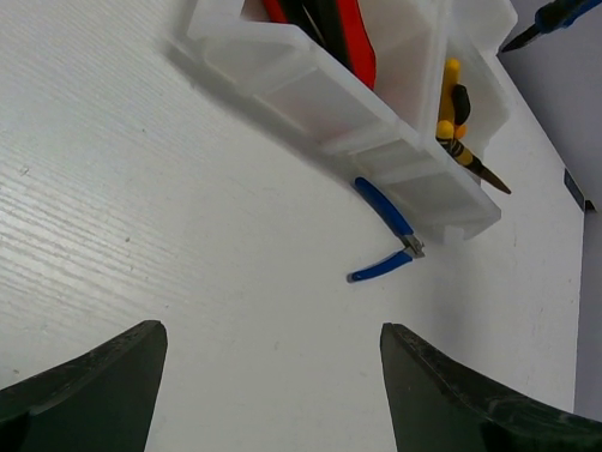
Question: If you slide a sheet of paper down over the printed photo from its top edge, which of the blue pliers at x=384, y=206 or the orange-and-black pliers at x=327, y=14 gets hidden first?
Answer: the orange-and-black pliers

Question: If your eyes travel up the frame, which of the orange-and-black pliers at x=327, y=14 or the blue pliers at x=384, y=206 is the final one they meet?
Answer: the orange-and-black pliers

